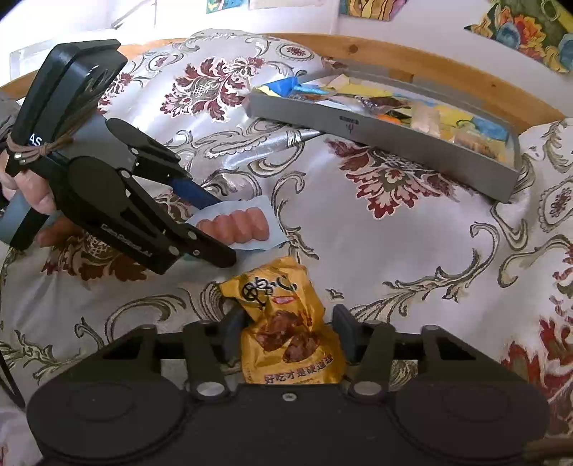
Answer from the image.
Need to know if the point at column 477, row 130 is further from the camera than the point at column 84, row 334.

yes

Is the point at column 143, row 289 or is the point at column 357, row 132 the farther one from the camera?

point at column 357, row 132

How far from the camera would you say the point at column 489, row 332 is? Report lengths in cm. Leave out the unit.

12.3

